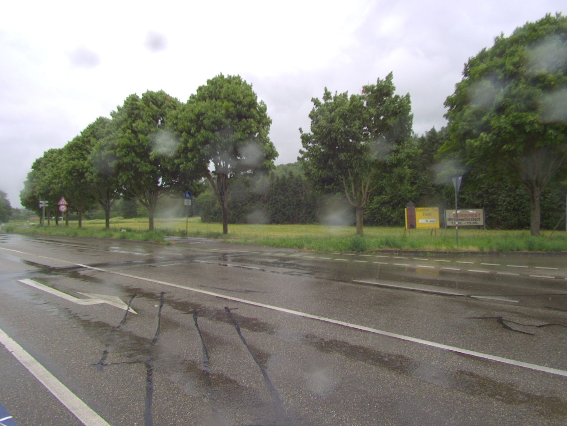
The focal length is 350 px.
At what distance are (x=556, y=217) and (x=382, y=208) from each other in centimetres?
1654

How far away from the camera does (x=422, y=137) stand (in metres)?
48.3

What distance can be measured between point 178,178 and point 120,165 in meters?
7.72

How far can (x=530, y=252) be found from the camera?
14.5 meters

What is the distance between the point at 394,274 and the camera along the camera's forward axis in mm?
15374

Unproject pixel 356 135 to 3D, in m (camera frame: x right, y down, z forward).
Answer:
(3.97, -4.15, 19.75)

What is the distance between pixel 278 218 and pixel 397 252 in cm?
4444

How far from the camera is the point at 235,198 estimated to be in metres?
68.8

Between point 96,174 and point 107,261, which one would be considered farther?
point 96,174

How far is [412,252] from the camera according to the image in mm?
14963

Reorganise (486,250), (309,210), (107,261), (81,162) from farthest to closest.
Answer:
(309,210), (81,162), (486,250), (107,261)

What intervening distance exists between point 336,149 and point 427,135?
30.9 metres

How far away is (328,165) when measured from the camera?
70.5ft

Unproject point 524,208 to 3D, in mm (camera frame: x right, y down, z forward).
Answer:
(24126, -394, 37591)

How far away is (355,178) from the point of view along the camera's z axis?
21768 millimetres

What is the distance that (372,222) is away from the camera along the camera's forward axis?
4817 cm

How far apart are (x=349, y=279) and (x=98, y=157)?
21.1m

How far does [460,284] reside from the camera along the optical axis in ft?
50.0

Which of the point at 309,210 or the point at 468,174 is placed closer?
the point at 468,174

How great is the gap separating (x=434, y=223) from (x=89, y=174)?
3054cm

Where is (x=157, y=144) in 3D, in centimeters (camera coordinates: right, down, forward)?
(-845, -446, 2302)

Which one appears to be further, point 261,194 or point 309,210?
point 261,194

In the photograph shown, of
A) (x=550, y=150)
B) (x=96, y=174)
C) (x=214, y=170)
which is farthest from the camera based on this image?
(x=96, y=174)
